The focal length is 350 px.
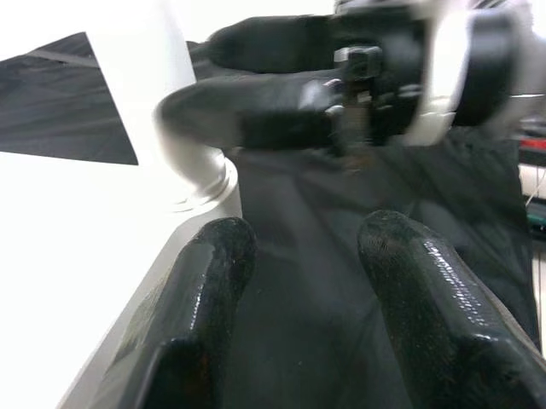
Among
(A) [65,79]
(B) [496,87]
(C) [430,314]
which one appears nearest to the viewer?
(C) [430,314]

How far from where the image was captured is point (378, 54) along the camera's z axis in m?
0.116

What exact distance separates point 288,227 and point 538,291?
124 mm

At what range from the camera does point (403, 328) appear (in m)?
0.069

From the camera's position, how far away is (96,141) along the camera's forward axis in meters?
0.261

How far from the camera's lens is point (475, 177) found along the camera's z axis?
22.0cm

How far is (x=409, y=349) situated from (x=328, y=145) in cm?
6.5

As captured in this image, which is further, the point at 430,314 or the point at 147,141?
the point at 147,141

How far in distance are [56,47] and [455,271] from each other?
52.9cm

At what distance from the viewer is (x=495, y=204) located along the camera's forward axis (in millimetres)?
201

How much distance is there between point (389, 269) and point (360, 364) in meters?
0.078

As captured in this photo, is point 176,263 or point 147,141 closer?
point 176,263

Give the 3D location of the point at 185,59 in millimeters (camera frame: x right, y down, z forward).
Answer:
(-33, -54, 126)

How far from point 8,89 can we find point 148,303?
0.396 meters

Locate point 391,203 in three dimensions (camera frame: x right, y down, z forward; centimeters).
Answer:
(7.0, 0.0, 20.6)

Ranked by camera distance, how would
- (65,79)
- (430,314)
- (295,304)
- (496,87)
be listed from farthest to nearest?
(65,79) > (295,304) > (496,87) > (430,314)

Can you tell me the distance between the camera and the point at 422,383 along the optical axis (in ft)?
0.205

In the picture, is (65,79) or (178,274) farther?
(65,79)

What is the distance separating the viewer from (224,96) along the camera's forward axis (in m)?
0.107

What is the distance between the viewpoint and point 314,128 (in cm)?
10.3

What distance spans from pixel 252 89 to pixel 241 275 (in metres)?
0.056

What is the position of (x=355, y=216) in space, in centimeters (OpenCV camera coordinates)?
(4.6, 0.7, 19.8)

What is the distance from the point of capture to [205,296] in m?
0.062
